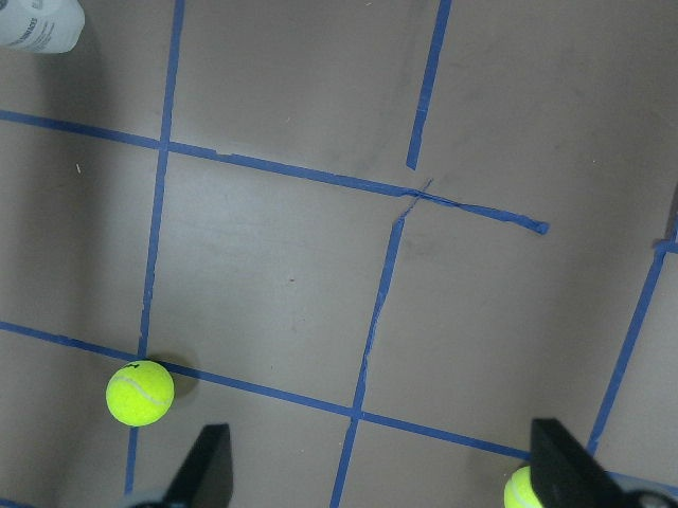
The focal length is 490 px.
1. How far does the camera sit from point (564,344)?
approximately 18.3 inches
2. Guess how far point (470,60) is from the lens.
approximately 17.0 inches
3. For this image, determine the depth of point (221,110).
approximately 18.5 inches
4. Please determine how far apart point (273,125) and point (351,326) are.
approximately 8.2 inches
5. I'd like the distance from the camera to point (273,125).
approximately 18.3 inches
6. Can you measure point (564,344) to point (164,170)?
approximately 16.6 inches
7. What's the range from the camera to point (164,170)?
approximately 19.3 inches
